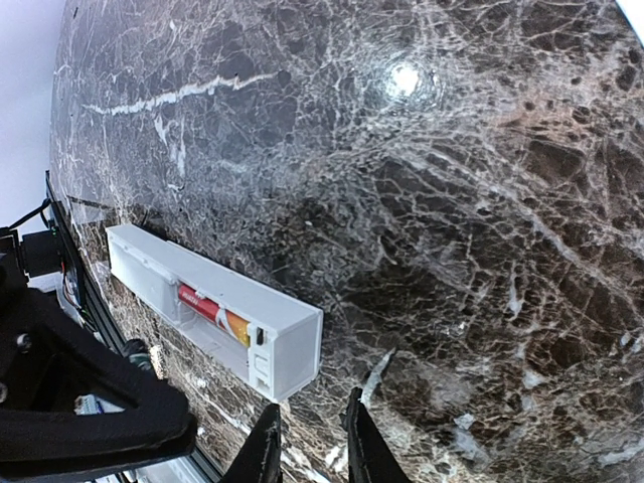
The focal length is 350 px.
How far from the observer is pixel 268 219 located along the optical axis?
12.0 centimetres

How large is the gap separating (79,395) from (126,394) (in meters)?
0.05

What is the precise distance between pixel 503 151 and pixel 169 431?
4.53 inches

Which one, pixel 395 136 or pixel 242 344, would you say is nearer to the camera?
pixel 395 136

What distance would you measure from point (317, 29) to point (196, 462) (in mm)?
302

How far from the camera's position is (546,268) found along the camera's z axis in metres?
0.07

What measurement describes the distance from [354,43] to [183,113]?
9.4 cm

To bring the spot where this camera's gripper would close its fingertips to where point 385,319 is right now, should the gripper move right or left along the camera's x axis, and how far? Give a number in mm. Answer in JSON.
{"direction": "right", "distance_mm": 21}

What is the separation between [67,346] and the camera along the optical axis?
0.09m

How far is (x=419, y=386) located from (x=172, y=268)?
0.338 feet

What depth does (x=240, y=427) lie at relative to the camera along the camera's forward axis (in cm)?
16.7

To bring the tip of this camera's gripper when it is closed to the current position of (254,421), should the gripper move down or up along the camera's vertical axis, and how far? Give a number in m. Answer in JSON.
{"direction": "down", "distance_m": 0.038}

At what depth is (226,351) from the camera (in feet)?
0.39

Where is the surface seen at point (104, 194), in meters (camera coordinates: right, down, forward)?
(-0.171, -0.039, 0.246)

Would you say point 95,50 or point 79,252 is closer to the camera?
point 95,50

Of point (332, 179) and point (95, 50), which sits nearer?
point (332, 179)

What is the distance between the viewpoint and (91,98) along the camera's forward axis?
250mm

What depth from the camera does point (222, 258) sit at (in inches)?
5.64

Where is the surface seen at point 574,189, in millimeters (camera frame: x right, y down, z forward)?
(56, -11, 58)

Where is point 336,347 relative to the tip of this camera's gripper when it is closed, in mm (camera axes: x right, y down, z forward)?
(8, -17, 17)

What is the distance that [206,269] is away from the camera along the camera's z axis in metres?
0.14

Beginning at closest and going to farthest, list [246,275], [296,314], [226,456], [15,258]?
[296,314], [246,275], [226,456], [15,258]

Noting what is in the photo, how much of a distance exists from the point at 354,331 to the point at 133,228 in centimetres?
14.8

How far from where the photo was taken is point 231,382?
0.16 m

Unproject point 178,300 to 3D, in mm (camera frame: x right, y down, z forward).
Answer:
(-55, 24, 133)

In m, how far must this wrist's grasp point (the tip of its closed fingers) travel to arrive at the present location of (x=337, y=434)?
0.03

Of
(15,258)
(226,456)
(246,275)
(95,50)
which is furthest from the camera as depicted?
(15,258)
